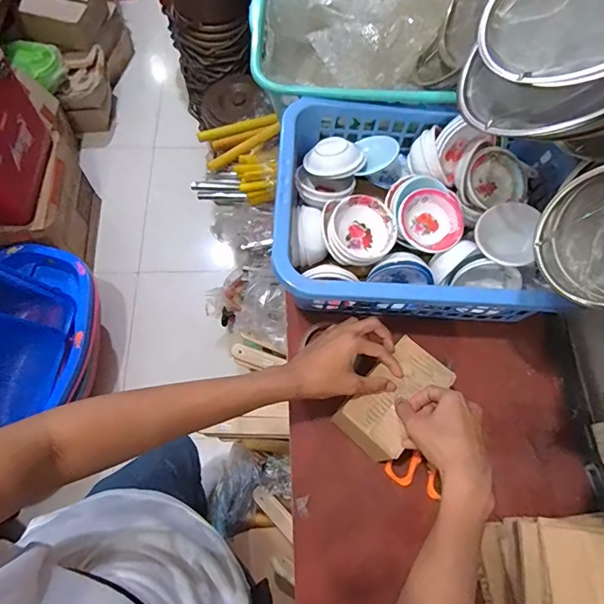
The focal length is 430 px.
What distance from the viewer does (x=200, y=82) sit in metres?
1.401

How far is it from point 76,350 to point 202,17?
40.59 inches

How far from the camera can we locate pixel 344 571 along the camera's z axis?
51.8 cm

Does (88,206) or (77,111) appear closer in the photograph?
(88,206)

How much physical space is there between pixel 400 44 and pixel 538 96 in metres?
0.337

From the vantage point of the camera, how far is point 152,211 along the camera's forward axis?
2210 mm

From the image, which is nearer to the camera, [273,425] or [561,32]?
[561,32]

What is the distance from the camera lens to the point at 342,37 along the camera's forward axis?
640 millimetres

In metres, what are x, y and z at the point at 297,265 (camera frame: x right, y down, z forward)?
(-0.007, -0.053, 0.624)

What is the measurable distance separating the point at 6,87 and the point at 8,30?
699 mm

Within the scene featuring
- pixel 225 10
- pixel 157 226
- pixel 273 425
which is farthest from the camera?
pixel 157 226

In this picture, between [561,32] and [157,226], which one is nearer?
[561,32]

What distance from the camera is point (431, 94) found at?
0.624 m

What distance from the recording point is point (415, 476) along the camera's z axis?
56.0cm

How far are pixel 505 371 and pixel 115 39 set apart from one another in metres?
2.002

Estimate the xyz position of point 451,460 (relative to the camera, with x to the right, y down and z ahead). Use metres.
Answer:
(0.142, 0.150, 0.414)

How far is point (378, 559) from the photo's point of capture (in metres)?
0.524

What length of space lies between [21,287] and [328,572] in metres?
1.091

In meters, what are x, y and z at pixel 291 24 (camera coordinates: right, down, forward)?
(-0.019, -0.467, 0.725)

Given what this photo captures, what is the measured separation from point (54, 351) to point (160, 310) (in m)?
0.412

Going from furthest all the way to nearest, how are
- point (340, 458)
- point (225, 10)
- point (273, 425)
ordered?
point (225, 10) → point (273, 425) → point (340, 458)

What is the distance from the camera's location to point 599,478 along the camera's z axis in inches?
22.52

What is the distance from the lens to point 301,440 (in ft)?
1.874
